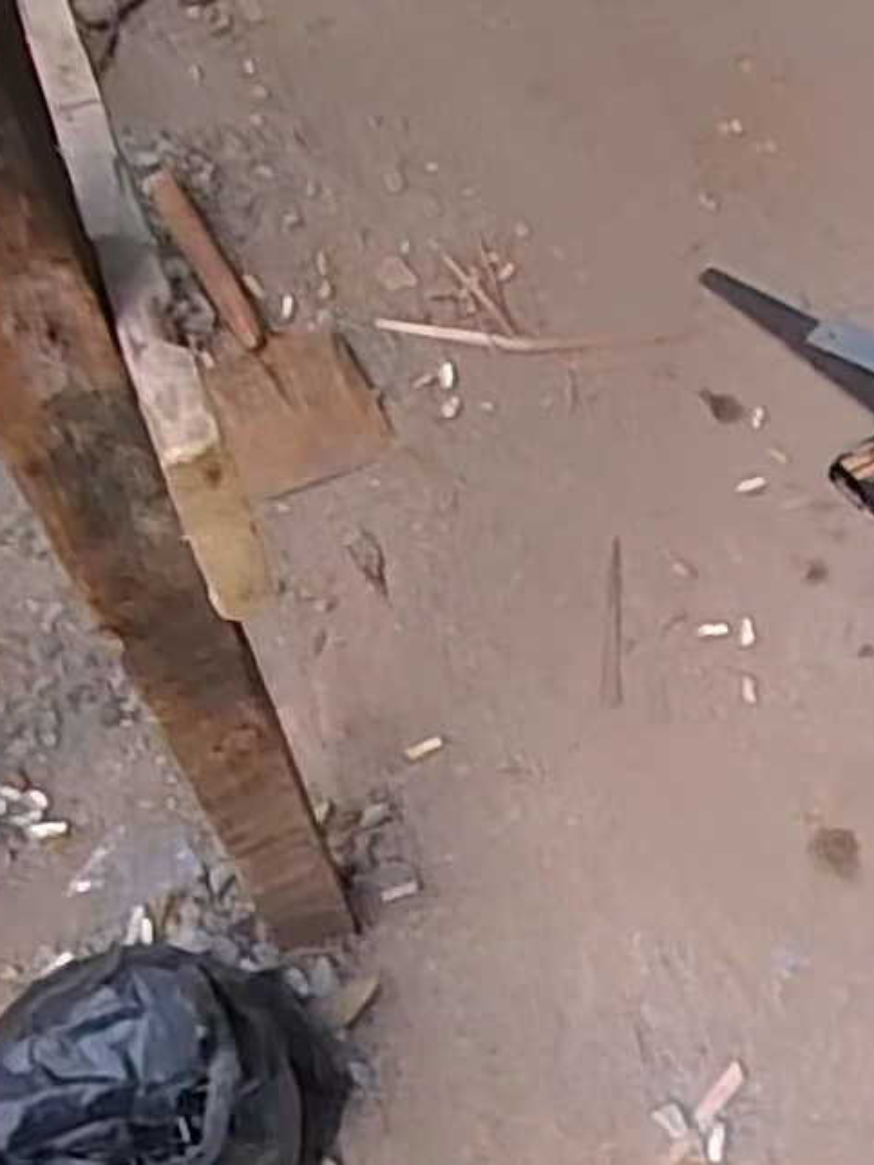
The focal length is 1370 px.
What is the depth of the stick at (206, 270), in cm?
133.0
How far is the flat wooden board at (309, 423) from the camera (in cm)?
122.9
